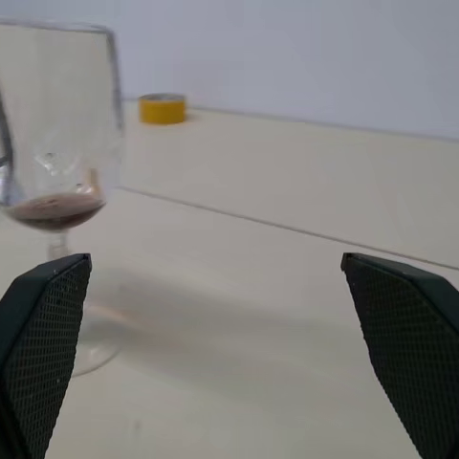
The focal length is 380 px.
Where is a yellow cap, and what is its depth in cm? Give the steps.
Pixel: (158, 109)
Endpoints: (139, 109), (185, 109)
Apparent size = 185 − 139 = 46 px
Physical size ≈ 7.9 cm
Depth = focal length × physical size / apparent size = 380 × 7.9 / 46 = 65.3 cm
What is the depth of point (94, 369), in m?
0.206
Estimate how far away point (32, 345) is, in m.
0.066
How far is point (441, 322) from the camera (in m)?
0.066
